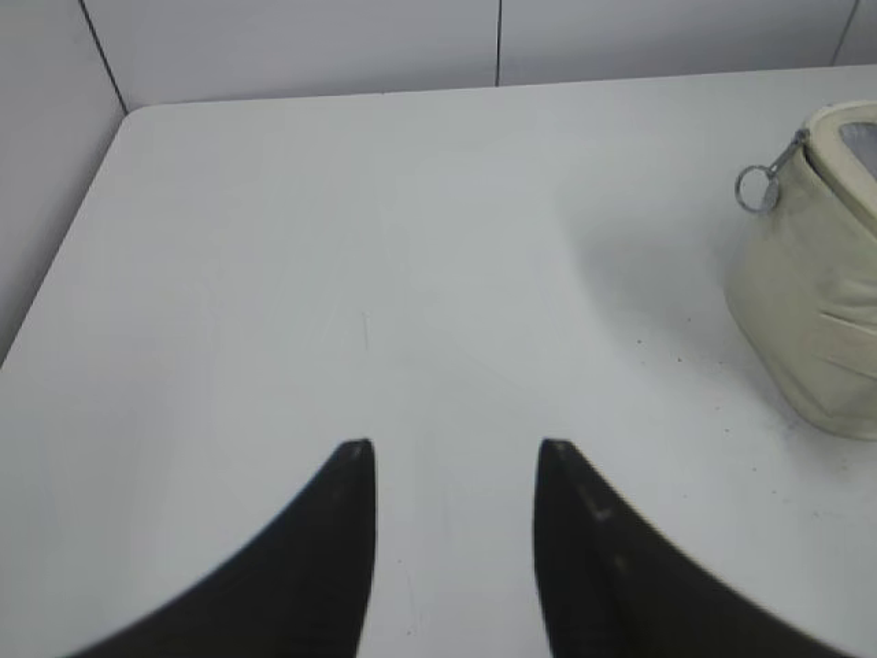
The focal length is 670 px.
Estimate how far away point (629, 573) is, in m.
0.077
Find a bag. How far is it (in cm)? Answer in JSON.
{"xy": [809, 315], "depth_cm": 39.4}
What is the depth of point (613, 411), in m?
0.430
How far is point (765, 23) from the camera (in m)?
0.710
